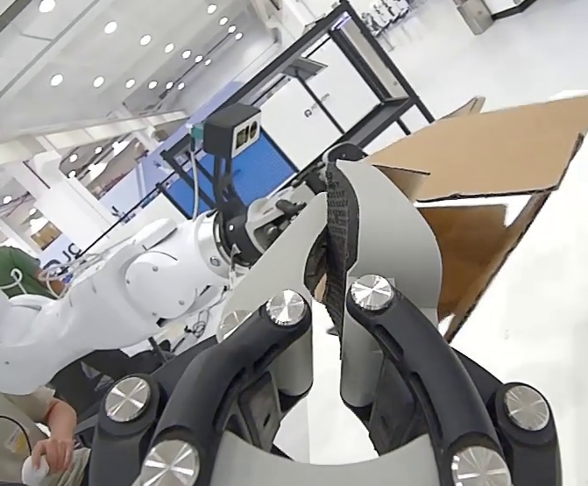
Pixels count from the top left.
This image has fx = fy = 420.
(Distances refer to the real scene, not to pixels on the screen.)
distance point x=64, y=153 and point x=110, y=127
Around 0.68 m.
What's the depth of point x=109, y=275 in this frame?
Around 0.51 m.
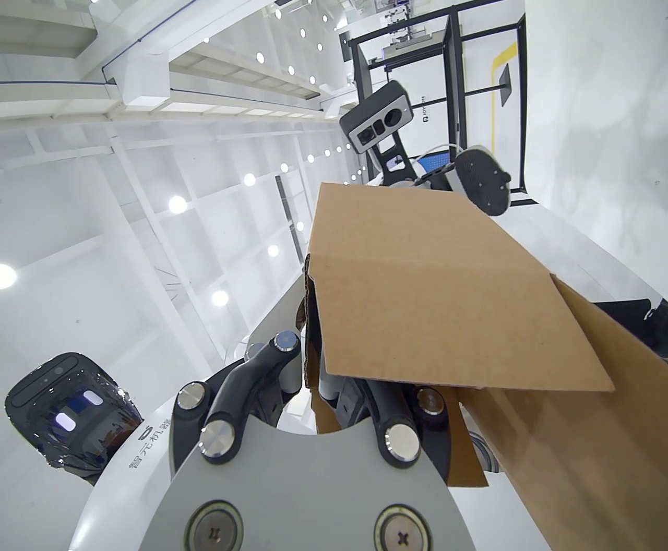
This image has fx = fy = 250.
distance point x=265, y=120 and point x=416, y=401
Around 5.80 m.
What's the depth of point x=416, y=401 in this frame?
Around 0.07 m.
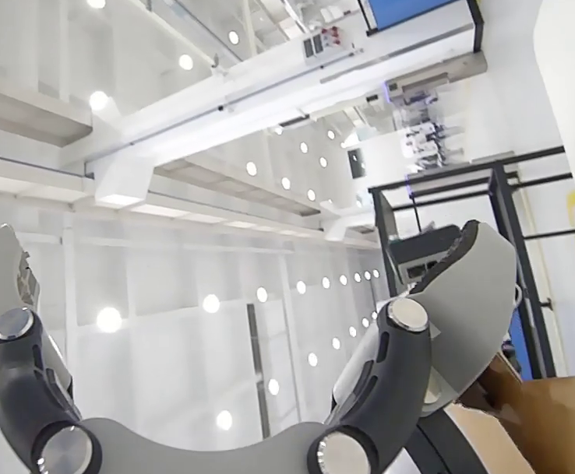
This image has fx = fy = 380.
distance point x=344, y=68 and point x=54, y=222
Around 3.34 m.
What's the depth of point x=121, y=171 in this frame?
Around 3.72 m.
